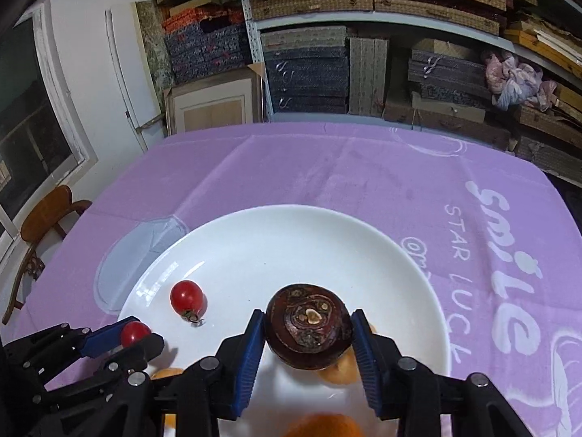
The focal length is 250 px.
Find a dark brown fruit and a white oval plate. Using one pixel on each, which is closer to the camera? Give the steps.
Dark brown fruit: pixel (307, 320), depth: about 10.7 cm
White oval plate: pixel (242, 256), depth: about 23.1 cm
Depths: 10.7 < 23.1
Answer: dark brown fruit
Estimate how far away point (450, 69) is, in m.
0.687
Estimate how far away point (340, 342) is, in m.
0.105
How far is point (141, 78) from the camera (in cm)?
88.9
